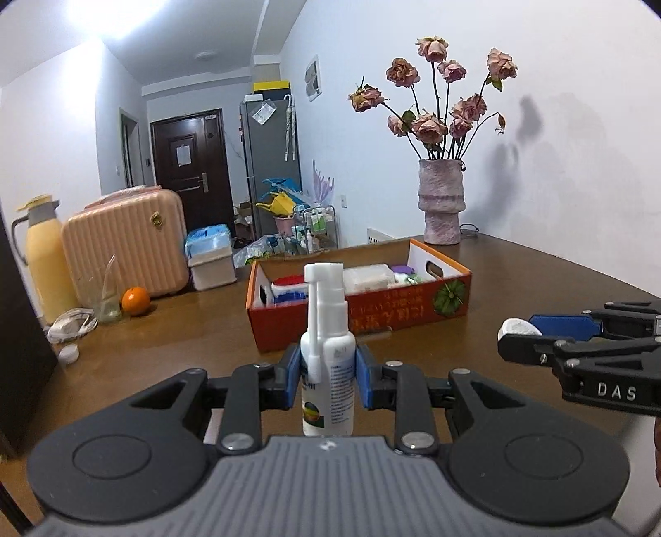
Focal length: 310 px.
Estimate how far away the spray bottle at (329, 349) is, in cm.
13.2
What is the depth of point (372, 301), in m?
0.404
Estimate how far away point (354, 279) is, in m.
0.535
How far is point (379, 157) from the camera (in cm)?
152.7
